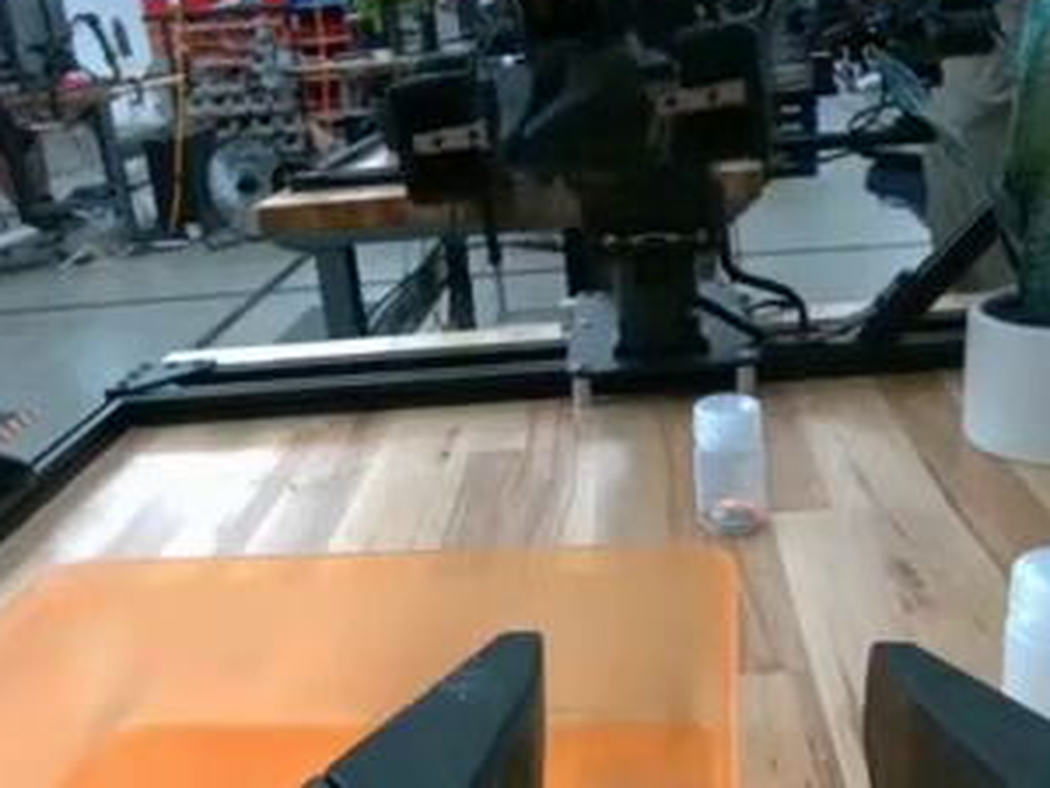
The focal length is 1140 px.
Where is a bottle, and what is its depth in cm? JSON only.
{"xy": [729, 411], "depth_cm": 54.3}
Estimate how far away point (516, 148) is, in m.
0.49
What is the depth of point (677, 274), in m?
0.73
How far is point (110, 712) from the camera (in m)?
0.43
